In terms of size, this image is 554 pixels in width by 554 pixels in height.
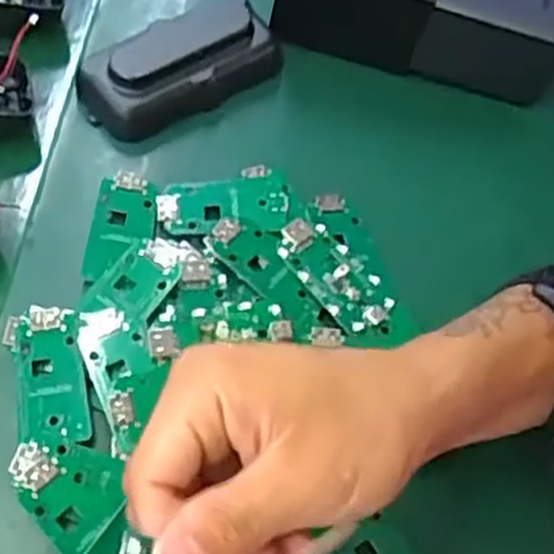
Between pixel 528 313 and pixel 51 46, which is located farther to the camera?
pixel 51 46

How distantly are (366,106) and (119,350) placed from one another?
0.211m

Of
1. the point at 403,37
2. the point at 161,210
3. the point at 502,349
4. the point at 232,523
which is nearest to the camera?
the point at 232,523

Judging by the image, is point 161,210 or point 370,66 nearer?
point 161,210

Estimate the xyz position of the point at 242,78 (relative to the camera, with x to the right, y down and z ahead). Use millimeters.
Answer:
(-19, -105, 466)

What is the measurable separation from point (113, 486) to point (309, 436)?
0.410 feet

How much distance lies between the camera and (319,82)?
0.489 m

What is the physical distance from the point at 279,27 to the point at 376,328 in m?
0.184

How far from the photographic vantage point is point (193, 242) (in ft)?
1.352

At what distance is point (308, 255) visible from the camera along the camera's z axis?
1.349ft

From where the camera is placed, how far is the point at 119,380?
1.177ft

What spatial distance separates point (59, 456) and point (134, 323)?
0.069m

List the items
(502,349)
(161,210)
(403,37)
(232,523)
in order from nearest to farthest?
(232,523) < (502,349) < (161,210) < (403,37)

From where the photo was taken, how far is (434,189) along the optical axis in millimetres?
456

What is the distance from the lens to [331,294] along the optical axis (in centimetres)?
40.2

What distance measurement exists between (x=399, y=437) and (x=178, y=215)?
7.62 inches

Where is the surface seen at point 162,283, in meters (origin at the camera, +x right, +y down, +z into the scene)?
(-0.053, 0.004, 0.385)

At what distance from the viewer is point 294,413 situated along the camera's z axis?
257mm

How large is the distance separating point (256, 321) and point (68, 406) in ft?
0.303

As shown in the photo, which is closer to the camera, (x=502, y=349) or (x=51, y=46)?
(x=502, y=349)

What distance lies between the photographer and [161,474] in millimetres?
246

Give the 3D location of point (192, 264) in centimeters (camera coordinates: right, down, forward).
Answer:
(-4.0, -0.5, 39.5)

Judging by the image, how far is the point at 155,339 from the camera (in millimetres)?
365
